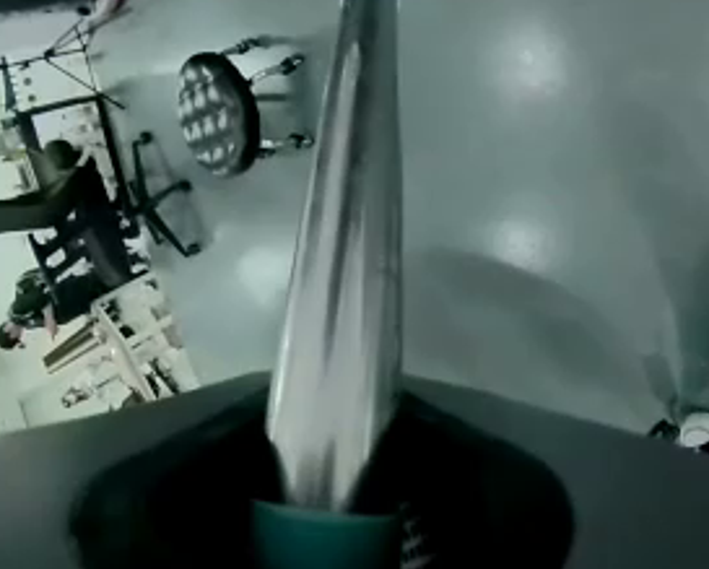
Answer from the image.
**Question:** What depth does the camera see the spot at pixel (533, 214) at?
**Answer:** 28.9 inches.

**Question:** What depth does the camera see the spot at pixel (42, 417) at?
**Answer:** 223.1 inches.

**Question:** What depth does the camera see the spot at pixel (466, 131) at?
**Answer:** 28.5 inches.

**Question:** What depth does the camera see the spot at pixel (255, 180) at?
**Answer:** 50.4 inches.

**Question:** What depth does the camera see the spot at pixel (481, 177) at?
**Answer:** 30.0 inches.

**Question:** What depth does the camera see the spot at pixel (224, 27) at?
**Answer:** 38.5 inches.

